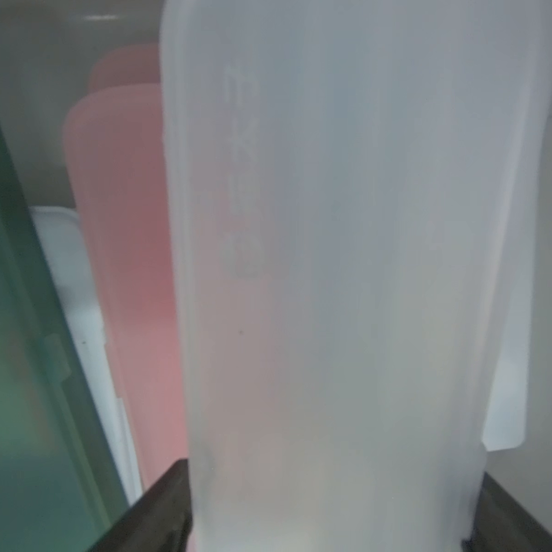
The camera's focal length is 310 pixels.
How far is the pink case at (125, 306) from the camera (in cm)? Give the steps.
Actual size ≈ 15.9 cm
Opposite edges: (110, 88), (137, 457)
Size in pixels = √((137 - 110)² + (457 - 88)²) = 370 px
Depth = focal length × actual size / size in pixels = 310 × 15.9 / 370 = 13.3 cm
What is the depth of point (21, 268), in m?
0.122
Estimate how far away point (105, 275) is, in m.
0.135
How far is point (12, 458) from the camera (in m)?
0.130
